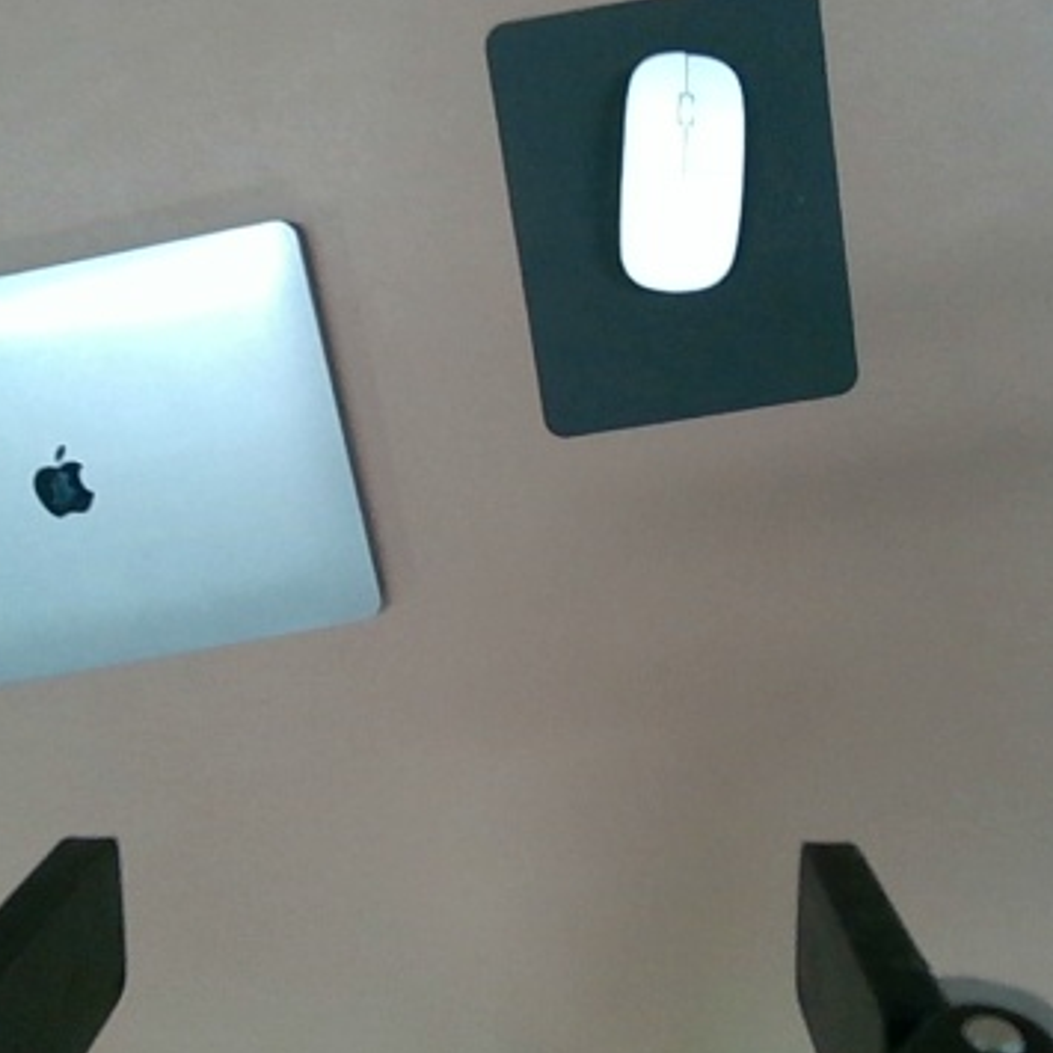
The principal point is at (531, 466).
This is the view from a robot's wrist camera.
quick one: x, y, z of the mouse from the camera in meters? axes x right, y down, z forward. (0.073, -0.163, 0.549)
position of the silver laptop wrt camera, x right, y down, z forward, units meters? (-0.237, 0.000, 0.601)
